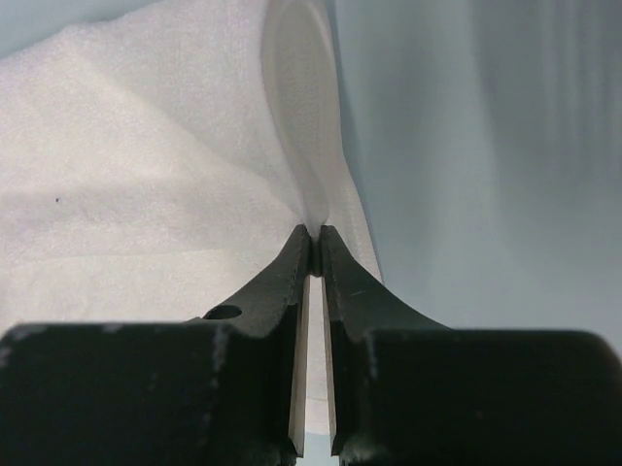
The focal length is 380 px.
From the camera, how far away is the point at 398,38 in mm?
155

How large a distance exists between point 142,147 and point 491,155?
6.28 inches

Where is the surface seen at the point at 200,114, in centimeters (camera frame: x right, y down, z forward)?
(-5.4, -4.9, 15.7)

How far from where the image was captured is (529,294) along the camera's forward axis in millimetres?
161

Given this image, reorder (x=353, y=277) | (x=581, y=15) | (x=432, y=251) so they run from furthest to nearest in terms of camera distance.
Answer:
(x=432, y=251)
(x=581, y=15)
(x=353, y=277)

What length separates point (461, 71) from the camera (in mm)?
148

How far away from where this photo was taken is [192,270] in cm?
18.1

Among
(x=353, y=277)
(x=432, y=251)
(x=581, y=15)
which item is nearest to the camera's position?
(x=353, y=277)

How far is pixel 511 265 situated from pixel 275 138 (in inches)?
4.74

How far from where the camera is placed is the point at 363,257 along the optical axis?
0.175 metres

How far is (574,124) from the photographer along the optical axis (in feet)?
0.453

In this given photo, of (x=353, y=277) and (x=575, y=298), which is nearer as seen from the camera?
(x=353, y=277)

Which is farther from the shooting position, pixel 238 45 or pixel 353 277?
pixel 238 45

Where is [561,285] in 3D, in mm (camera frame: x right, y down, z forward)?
(107, 28, 155)

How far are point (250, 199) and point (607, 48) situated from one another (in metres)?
0.152

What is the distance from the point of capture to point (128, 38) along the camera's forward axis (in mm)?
153

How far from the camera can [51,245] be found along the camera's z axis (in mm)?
188

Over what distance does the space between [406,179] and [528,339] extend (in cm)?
14.1

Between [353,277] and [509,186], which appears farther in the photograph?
[509,186]

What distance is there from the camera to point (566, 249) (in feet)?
0.495

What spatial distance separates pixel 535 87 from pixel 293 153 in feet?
0.332

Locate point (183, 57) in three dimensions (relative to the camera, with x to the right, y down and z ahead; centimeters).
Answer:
(-6.1, -7.2, 15.1)

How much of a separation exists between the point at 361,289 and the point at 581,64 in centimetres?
12.7
